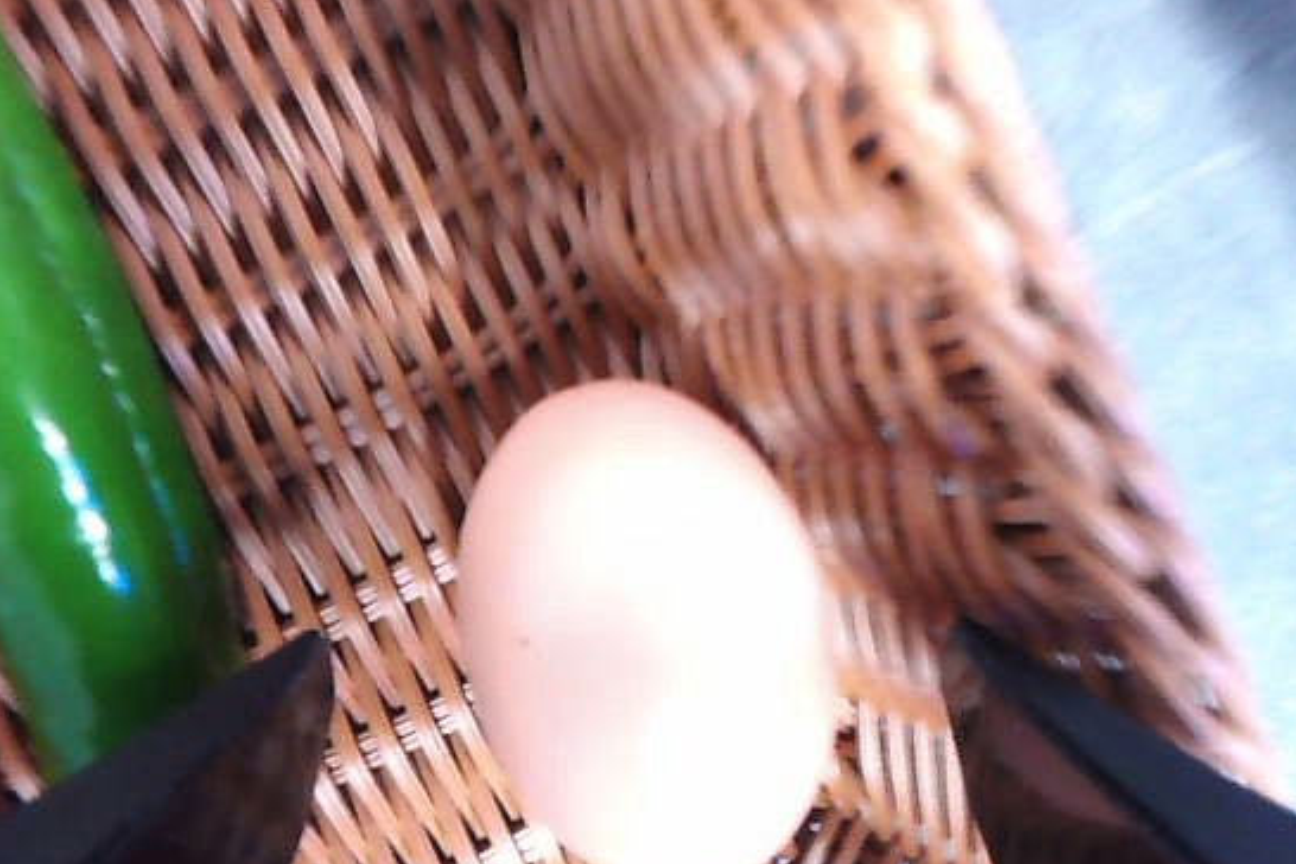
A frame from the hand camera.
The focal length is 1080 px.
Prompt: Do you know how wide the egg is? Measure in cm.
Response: 4.5 centimetres

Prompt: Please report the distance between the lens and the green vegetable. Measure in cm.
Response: 11.0 centimetres

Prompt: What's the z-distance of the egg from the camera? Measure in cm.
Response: 11.9 centimetres

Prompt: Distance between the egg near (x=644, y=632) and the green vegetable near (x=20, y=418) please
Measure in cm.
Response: 6.8 centimetres

